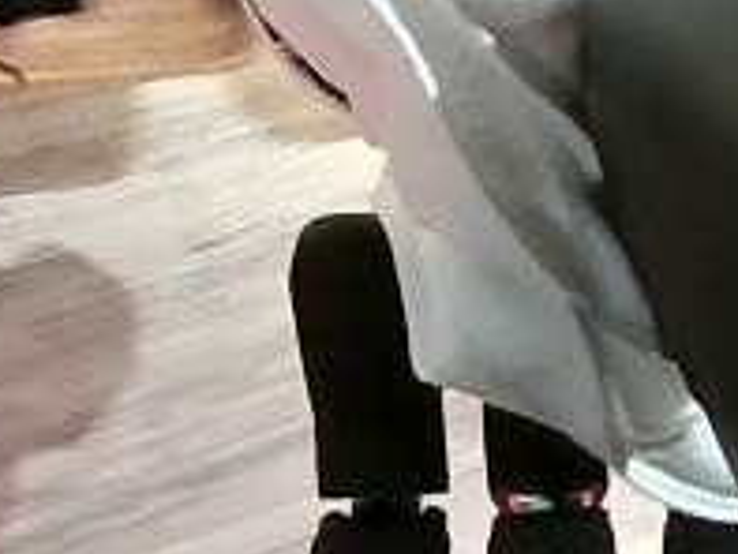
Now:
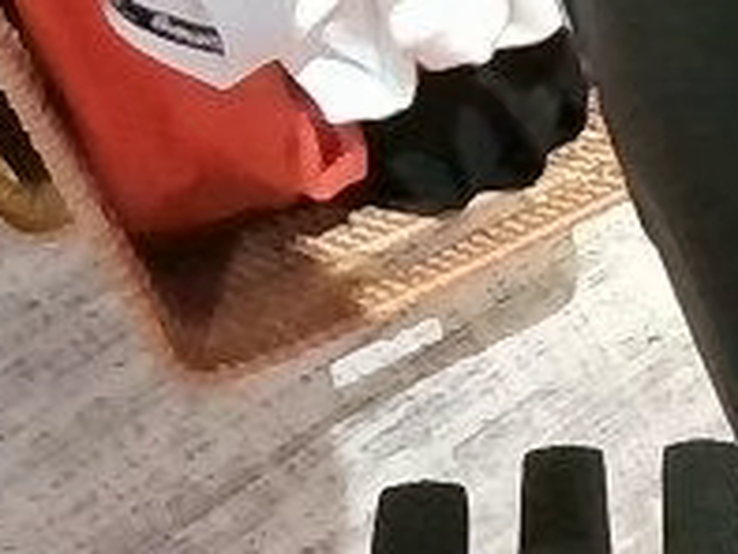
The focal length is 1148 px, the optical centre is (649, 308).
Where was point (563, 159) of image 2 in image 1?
[87, 12]
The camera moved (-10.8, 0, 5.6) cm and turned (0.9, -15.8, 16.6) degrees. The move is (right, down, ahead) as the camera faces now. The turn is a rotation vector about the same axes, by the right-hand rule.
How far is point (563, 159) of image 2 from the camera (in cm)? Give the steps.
Match in image 1: (87, 12)
Lens distortion: small
Without the rotation = (87, 12) rotated by (-0.9, 15.8, -16.6) degrees = (387, 171)
Disparity in x = 387 - 563 = -176 px
Pixels from centre = 387 - 649 = -262 px
Depth = (focal length * move right - pixels from centre * move ahead) / disparity = (1148 * (-10.8) - (-262) * 5.6) / (-176) = (-12398.4 - (-1467.2)) / (-176) = -10931.2 / (-176) = 62.1 cm
